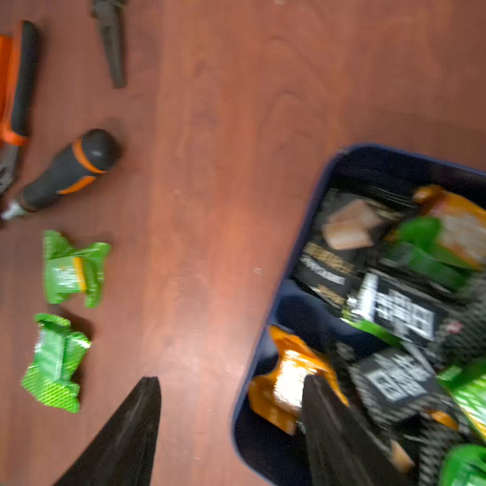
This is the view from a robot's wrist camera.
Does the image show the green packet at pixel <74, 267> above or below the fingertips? above
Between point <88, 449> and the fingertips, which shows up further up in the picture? the fingertips
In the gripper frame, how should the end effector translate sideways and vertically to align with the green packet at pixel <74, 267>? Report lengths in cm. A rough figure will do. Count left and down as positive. [15, 4]
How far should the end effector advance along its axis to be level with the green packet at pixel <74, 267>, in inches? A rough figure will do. 6
